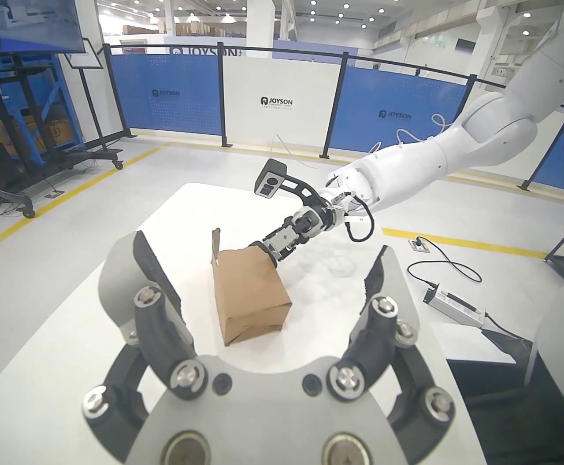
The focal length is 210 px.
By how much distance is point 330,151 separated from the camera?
2911 mm

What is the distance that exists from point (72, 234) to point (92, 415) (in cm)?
179.4

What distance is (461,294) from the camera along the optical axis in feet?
3.908

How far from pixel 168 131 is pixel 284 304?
3522mm

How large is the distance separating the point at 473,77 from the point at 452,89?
8.94 inches

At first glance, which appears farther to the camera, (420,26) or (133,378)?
(420,26)

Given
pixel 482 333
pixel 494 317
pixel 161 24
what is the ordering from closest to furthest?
pixel 482 333
pixel 494 317
pixel 161 24

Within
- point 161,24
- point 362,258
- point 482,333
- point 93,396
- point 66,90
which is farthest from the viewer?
point 161,24

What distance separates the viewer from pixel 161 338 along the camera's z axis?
2.68 inches

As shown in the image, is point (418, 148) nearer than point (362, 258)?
Yes

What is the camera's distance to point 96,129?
2492 millimetres

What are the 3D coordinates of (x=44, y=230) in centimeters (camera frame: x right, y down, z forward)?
(-154.2, -4.4, 134.3)

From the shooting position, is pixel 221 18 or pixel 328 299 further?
pixel 221 18

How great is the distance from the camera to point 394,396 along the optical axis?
25.9 cm

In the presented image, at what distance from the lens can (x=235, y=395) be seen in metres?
0.056

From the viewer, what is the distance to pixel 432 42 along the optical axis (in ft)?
11.478

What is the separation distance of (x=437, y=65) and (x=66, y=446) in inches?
225.84

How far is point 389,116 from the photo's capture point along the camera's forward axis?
249.6cm

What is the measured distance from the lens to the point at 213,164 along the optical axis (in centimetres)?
246.1

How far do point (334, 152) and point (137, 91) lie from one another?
9.223 ft

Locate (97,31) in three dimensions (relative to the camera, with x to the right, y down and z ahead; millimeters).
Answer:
(-2078, -2468, 2241)

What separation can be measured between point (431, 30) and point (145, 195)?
5857mm

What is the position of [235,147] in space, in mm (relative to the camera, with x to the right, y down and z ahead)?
(-489, -1284, 3016)
